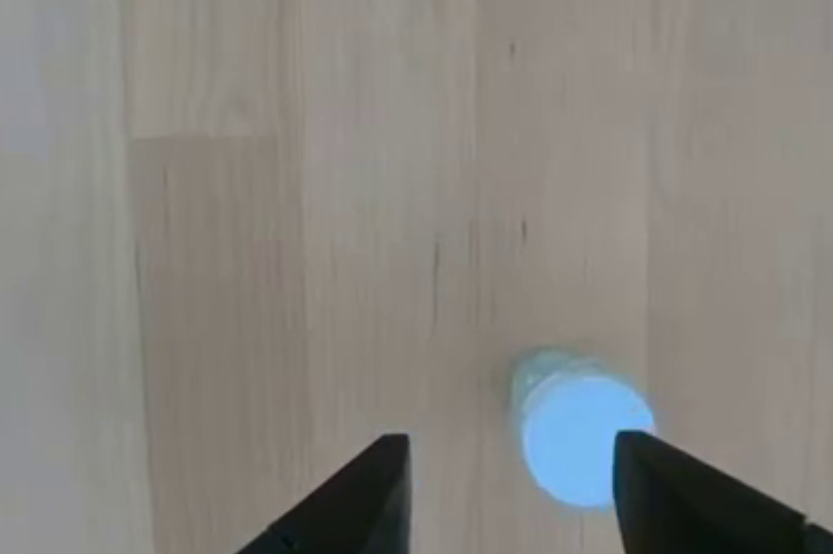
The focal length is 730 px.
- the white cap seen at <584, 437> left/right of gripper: Right
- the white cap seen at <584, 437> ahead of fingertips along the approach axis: 33mm
